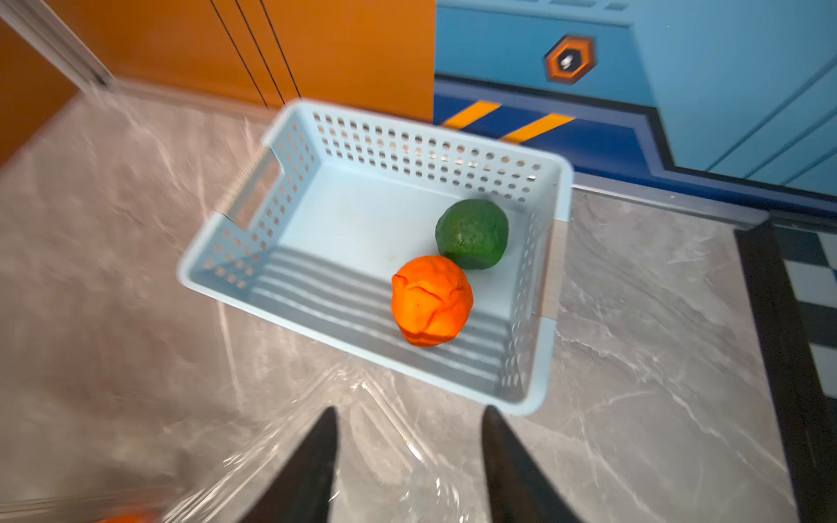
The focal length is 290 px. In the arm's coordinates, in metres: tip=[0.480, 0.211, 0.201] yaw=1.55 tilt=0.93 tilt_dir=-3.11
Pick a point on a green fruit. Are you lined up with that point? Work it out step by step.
Green fruit: pixel (472, 227)
Spot straight below the gripper: (425, 417)
Error right in the picture ≈ 0.047 m
Error up in the picture ≈ 0.145 m
Picture right, in the arm's axes = (cos(yaw), sin(yaw)) = (cos(1.55), sin(1.55)) = (0.021, 1.000)
Picture up, in the arm's axes = (-sin(yaw), cos(yaw)) = (-1.000, 0.021)
Move = error right · picture right + error up · picture up = 0.047 · (0.021, 1.000) + 0.145 · (-1.000, 0.021) = (-0.144, 0.050) m
Goal = tip + move = (0.480, 0.211) + (-0.144, 0.050) = (0.336, 0.261) m
Distance to move = √((-0.144)² + 0.050²) = 0.152 m
Lined up (within 0.02 m)? 0.152 ≥ 0.02, so no
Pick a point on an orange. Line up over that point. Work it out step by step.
Orange: pixel (431, 289)
Spot straight below the gripper: (425, 417)
Error right in the picture ≈ 0.008 m
Error up in the picture ≈ 0.085 m
Picture right, in the arm's axes = (cos(yaw), sin(yaw)) = (cos(1.55), sin(1.55)) = (0.021, 1.000)
Picture up, in the arm's axes = (-sin(yaw), cos(yaw)) = (-1.000, 0.021)
Move = error right · picture right + error up · picture up = 0.008 · (0.021, 1.000) + 0.085 · (-1.000, 0.021) = (-0.085, 0.010) m
Goal = tip + move = (0.480, 0.211) + (-0.085, 0.010) = (0.395, 0.221) m
Distance to move = √((-0.085)² + 0.010²) = 0.086 m
Already lined up (within 0.02 m)? 0.086 ≥ 0.02, so no
